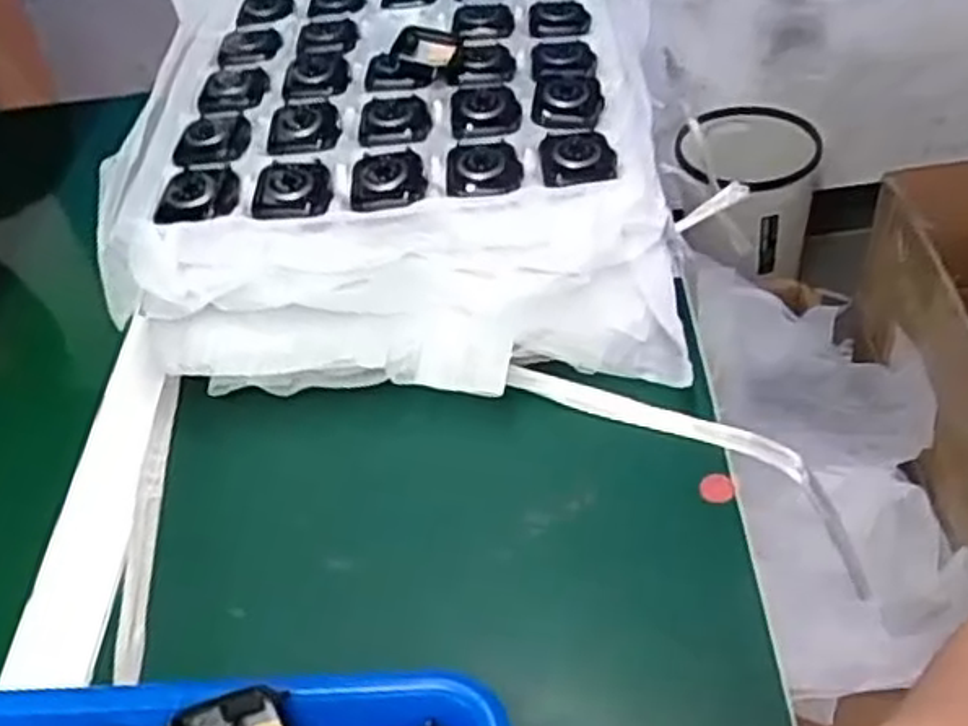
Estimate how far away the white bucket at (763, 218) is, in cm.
127.5
